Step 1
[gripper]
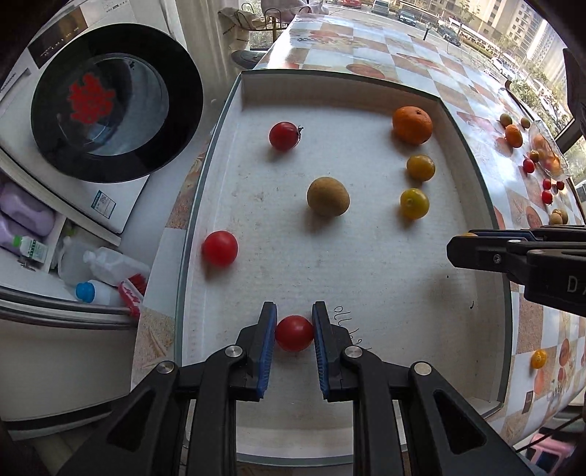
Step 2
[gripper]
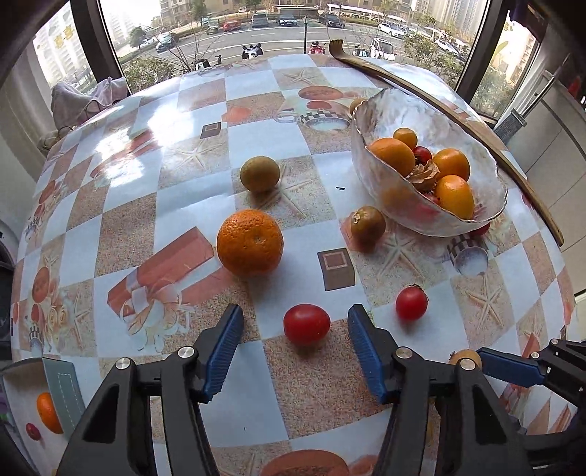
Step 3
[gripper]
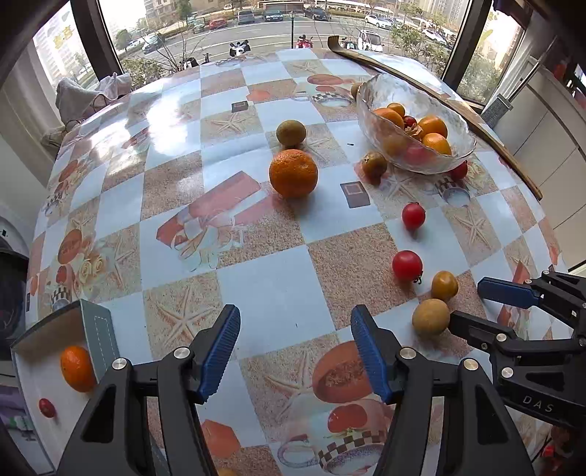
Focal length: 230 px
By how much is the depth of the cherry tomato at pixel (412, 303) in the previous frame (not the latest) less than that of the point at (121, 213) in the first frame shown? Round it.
56 centimeters

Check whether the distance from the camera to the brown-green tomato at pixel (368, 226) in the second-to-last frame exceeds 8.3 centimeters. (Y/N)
Y

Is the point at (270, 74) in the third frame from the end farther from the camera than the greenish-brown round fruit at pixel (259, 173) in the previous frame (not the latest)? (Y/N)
Y

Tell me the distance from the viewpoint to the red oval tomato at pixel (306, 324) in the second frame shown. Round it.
about 11 centimeters

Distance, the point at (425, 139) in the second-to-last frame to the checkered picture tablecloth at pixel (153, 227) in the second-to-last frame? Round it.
about 24 centimeters

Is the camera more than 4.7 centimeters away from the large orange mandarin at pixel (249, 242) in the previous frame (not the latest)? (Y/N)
Y

